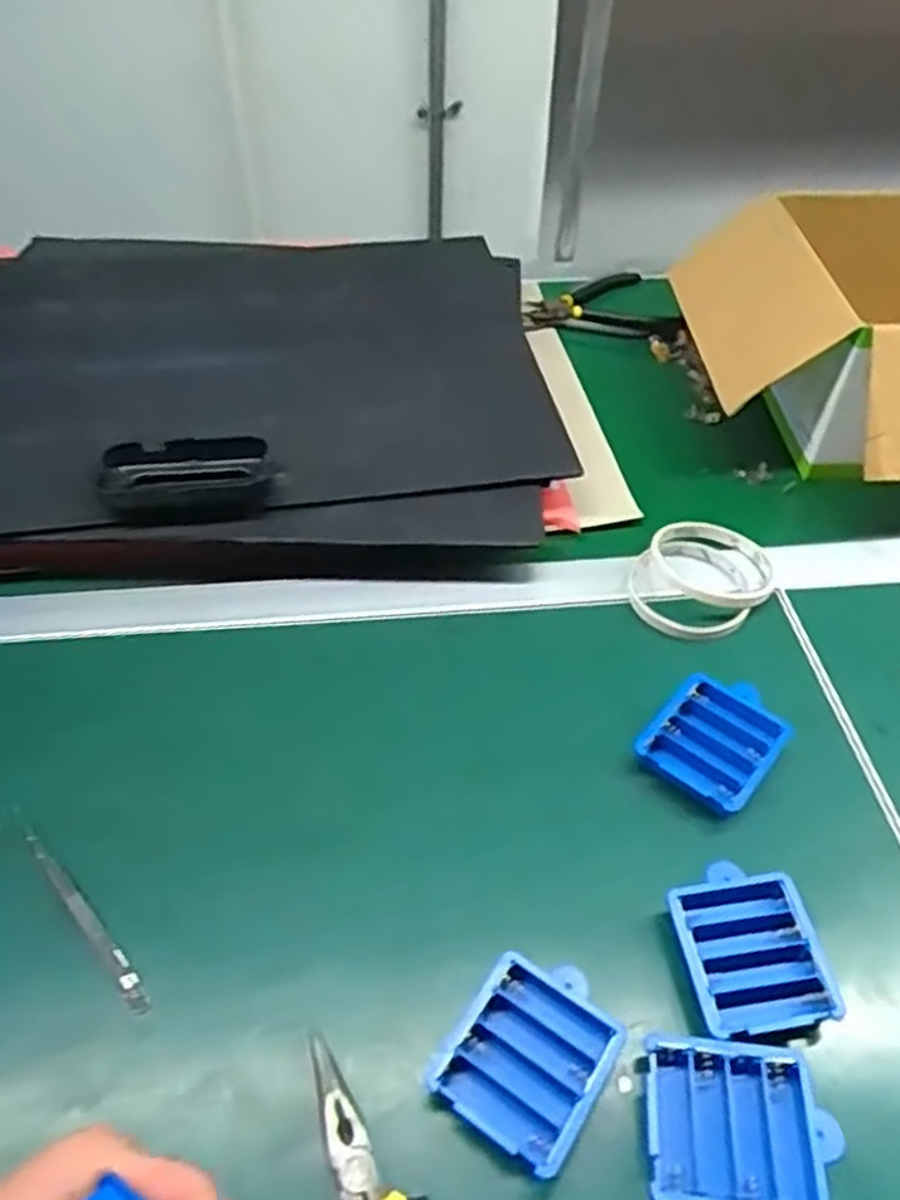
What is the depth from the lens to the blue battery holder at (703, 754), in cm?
49.9
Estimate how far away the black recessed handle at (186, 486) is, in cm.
58.7
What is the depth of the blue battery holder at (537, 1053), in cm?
38.3
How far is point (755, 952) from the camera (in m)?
0.410
